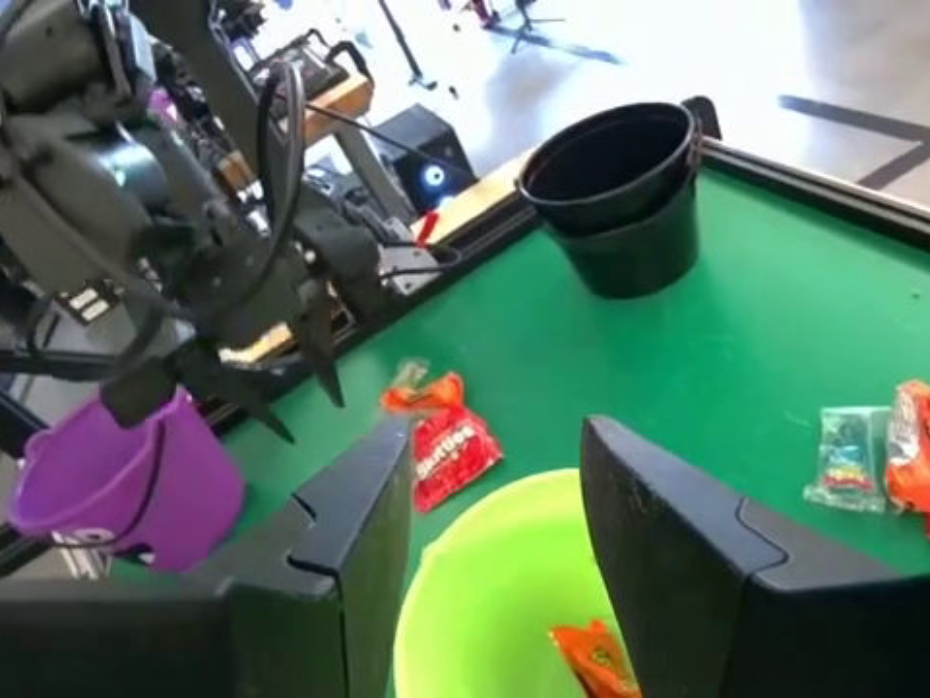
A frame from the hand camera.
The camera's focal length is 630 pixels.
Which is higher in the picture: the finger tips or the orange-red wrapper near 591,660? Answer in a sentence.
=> In the picture, the finger tips appear higher than the orange-red wrapper near 591,660.
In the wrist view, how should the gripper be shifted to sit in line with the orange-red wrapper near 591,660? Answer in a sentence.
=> It needs 63 mm to the right and 219 mm down.
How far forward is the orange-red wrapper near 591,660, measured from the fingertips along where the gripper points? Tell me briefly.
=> Around 160 mm to go.
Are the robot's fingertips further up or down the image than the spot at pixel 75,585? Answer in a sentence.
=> In the image, the robot's fingertips appear further up.
